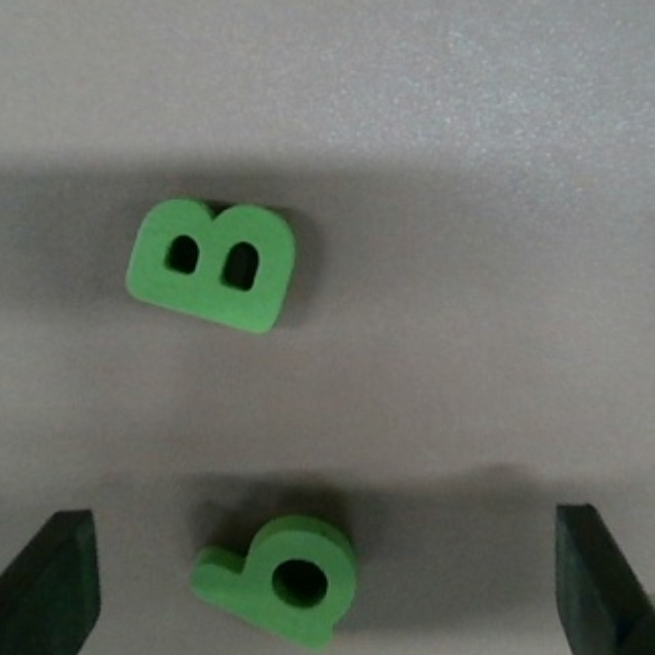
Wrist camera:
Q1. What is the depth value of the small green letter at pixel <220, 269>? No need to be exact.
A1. 6 inches

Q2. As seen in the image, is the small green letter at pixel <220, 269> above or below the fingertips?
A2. Above

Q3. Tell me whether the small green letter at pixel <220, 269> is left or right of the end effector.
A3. Left

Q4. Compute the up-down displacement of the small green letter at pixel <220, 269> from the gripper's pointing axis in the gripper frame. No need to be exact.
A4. Up 2 inches

